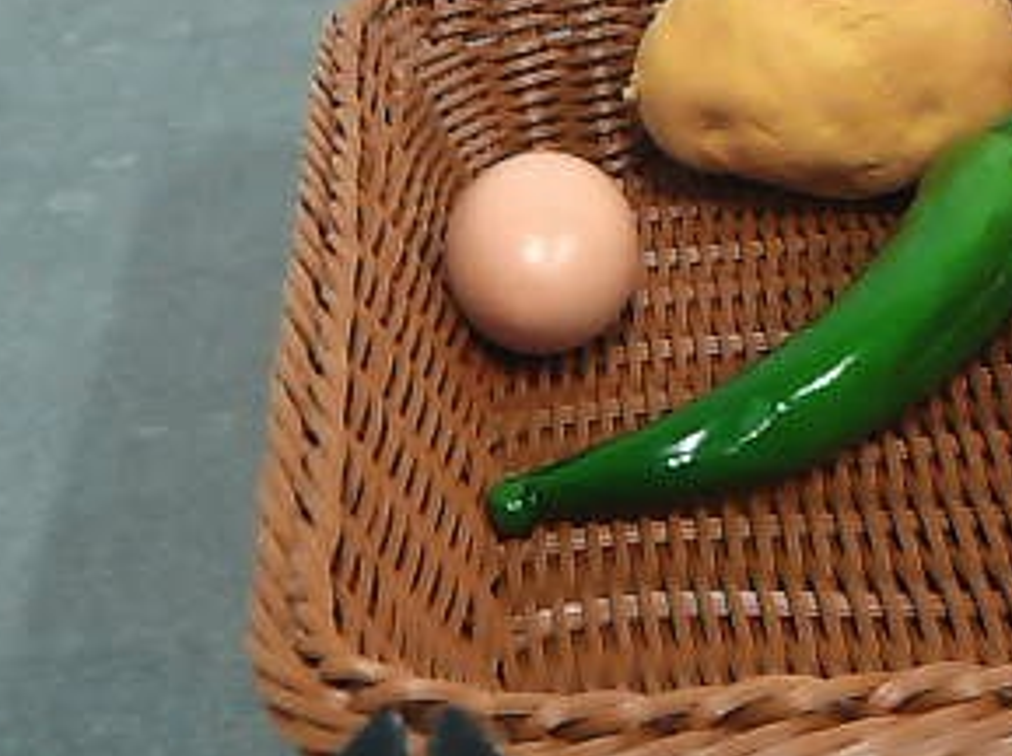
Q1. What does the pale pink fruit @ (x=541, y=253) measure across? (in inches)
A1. 1.7 in or so.

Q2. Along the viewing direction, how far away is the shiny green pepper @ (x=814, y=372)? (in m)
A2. 0.310 m or so.

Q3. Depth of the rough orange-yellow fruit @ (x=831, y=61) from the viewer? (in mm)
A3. Estimated at 368 mm.

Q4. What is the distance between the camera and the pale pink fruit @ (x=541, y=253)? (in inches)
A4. Its depth is about 13.3 in.

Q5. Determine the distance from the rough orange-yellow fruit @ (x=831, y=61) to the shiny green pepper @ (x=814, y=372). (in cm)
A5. Around 9.5 cm.

